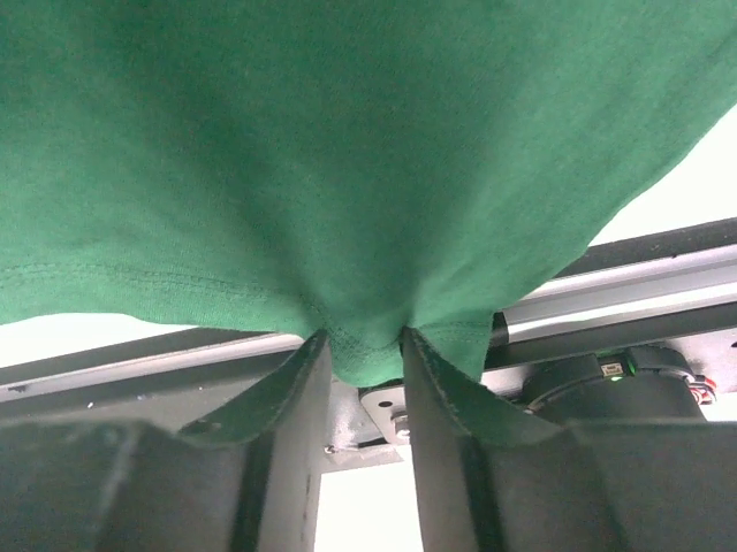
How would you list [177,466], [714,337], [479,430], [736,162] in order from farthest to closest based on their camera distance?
[714,337] → [736,162] → [479,430] → [177,466]

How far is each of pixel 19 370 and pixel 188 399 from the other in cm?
7.3

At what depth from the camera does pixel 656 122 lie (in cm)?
10.1

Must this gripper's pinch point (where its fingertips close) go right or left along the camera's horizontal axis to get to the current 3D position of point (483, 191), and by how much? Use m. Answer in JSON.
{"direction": "right", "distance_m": 0.029}

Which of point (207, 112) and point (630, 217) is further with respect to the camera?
point (630, 217)

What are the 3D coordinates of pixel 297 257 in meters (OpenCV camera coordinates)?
(-0.020, -0.007, 0.125)

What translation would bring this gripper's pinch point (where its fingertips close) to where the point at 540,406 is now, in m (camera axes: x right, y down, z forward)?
(0.071, 0.034, 0.032)

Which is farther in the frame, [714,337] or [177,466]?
[714,337]

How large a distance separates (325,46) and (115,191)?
6.1 cm

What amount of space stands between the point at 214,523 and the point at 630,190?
12.0 cm

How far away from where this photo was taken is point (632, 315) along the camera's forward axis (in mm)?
172

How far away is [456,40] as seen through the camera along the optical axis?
8.1 cm

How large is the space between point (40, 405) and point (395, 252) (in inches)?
7.44

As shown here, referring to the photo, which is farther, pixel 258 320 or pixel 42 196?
pixel 258 320

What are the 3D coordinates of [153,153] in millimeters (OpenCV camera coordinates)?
(-48, -29, 99)

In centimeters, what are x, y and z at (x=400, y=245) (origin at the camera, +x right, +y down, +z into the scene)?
(0.8, -1.0, 12.0)

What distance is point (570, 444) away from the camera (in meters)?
0.03

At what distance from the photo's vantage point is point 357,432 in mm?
229

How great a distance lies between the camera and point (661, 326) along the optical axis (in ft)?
0.56

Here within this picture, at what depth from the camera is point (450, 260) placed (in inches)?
4.99

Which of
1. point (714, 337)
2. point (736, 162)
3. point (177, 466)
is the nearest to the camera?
point (177, 466)

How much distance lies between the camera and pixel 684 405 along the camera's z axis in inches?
6.20

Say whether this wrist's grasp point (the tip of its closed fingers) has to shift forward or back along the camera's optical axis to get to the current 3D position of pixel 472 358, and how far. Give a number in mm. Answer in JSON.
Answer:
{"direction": "forward", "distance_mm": 31}

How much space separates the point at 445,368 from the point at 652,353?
0.11 metres

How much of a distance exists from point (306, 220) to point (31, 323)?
11.3cm

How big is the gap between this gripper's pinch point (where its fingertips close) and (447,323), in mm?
31

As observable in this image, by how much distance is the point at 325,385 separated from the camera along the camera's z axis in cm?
12.3
